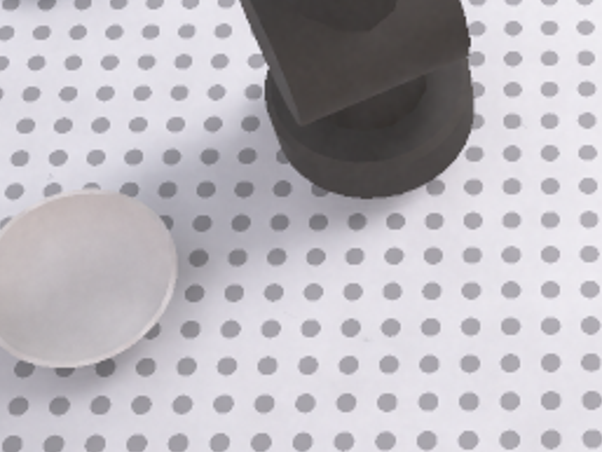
deeper object, point [373, 3] vs the bowl at [76, 277]: The bowl at [76, 277].
distance point [422, 43] to the bowl at [76, 277]: 0.224 m.
closer to viewer point [422, 43] vs point [230, 33]: Point [422, 43].
3D dist point [303, 76] to point [467, 436]: 0.191 m.
point [289, 122] depth estimate: 0.748 m.
point [467, 436] range from camera: 0.687 m.
point [97, 261] depth estimate: 0.765 m.
